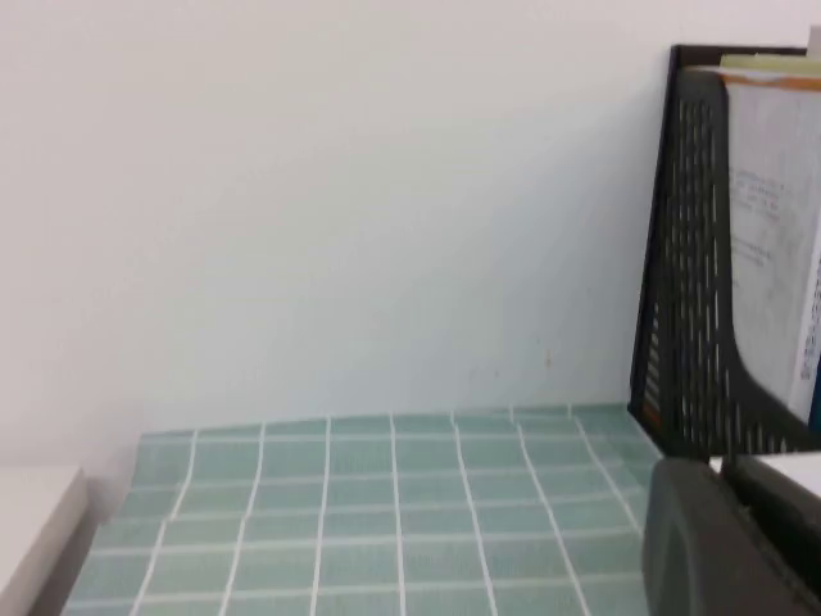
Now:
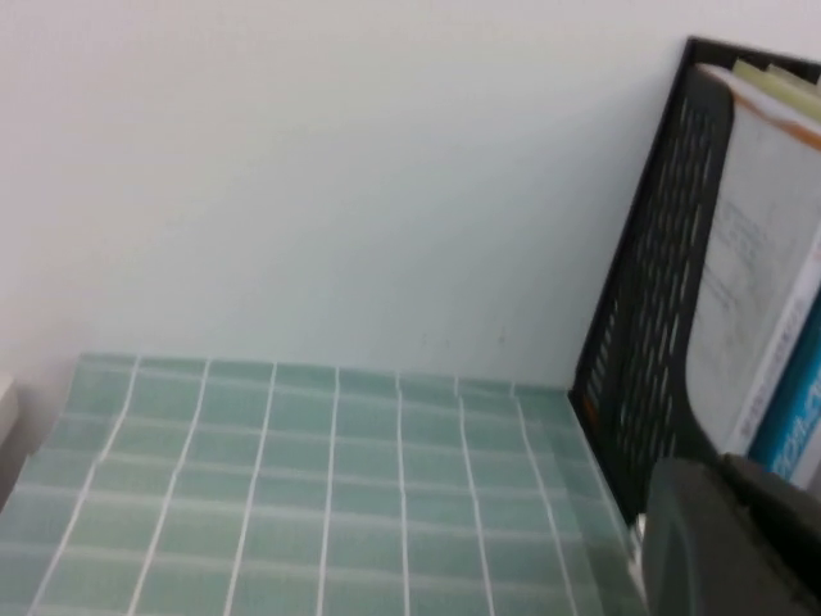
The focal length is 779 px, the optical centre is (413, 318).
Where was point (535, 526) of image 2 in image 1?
[613, 528]
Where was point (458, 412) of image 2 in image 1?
[517, 436]
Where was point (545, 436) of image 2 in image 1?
[609, 450]
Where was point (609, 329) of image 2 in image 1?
[655, 332]
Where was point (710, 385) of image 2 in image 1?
[760, 343]
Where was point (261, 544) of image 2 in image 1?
[337, 573]
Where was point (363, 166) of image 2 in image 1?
[388, 206]
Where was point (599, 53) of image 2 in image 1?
[593, 68]
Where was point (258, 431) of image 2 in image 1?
[320, 478]
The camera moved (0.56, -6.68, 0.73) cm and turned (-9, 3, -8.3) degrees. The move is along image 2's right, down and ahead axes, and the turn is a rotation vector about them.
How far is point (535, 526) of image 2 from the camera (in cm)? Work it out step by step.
In image 1: (613, 528)
Lens distortion: small
Without the rotation = (613, 528) rotated by (9, -3, 8.3) degrees = (542, 422)
Shift in y = 422 − 526 = -104 px
Pixels from centre = 422 − 318 = 104 px
Depth = (focal length × move down − pixels from centre × move ahead) ÷ shift = (779 × (-6.68) − 104 × 0.73) ÷ (-104) = (-5203.72 − 75.92) ÷ (-104) = -5279.64 ÷ (-104) = 50.8 cm
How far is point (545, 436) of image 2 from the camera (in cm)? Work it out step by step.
In image 1: (609, 450)
Lens distortion: small
Without the rotation = (609, 450) rotated by (9, -3, 8.3) degrees = (552, 349)
Shift in y = 349 − 436 = -87 px
Pixels from centre = 349 − 318 = 31 px
Depth = (focal length × move down − pixels from centre × move ahead) ÷ shift = (779 × (-6.68) − 31 × 0.73) ÷ (-87) = (-5203.72 − 22.63) ÷ (-87) = -5226.35 ÷ (-87) = 60.1 cm
